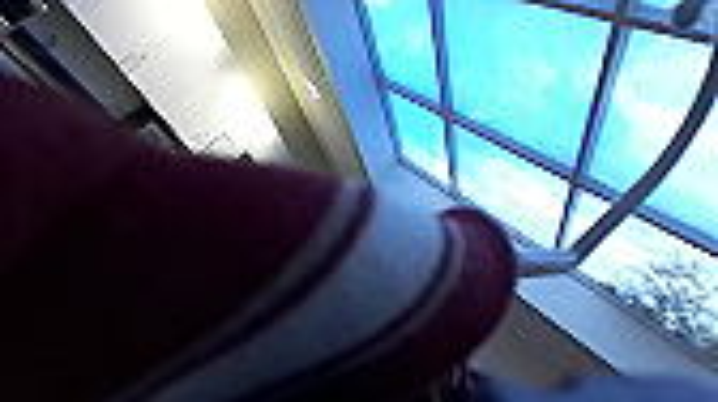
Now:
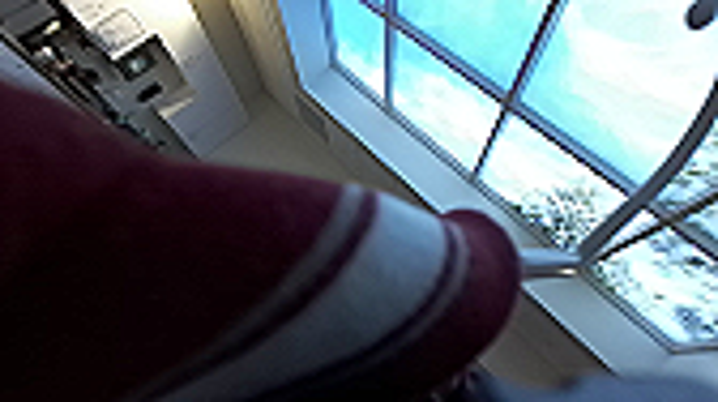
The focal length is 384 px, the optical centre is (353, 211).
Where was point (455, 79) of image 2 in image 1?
[516, 161]
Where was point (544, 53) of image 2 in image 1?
[603, 129]
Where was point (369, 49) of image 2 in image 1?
[431, 143]
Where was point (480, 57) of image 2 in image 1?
[540, 140]
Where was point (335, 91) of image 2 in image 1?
[403, 184]
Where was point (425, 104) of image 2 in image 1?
[491, 188]
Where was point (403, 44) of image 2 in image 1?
[463, 137]
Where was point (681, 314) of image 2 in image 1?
out of view
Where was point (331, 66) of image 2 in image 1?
[398, 161]
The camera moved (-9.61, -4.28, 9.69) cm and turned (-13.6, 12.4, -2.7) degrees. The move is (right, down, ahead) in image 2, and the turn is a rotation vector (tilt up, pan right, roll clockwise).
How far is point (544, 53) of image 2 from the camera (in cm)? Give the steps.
In image 1: (603, 129)
Lens distortion: small
Without the rotation = (603, 129) rotated by (13.6, -12.4, 2.7) degrees = (516, 52)
Shift in x = 516 - 544 = -28 px
Pixels from centre = 516 - 353 = 163 px
Depth = (focal length · move right - pixels from centre · move ahead) / shift = (384 · (-9.61) - 163 · 9.69) / (-28) = (-3690.24 - 1579.47) / (-28) = -5269.71 / (-28) = 188.2 cm
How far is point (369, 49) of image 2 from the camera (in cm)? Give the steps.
In image 1: (431, 143)
Lens distortion: small
Without the rotation = (431, 143) rotated by (13.6, -12.4, 2.7) degrees = (355, 47)
Shift in x = 355 - 369 = -14 px
Pixels from centre = 355 - 353 = 2 px
Depth = (focal length · move right - pixels from centre · move ahead) / shift = (384 · (-9.61) - 2 · 9.69) / (-14) = (-3690.24 - 19.38) / (-14) = -3709.62 / (-14) = 265.0 cm
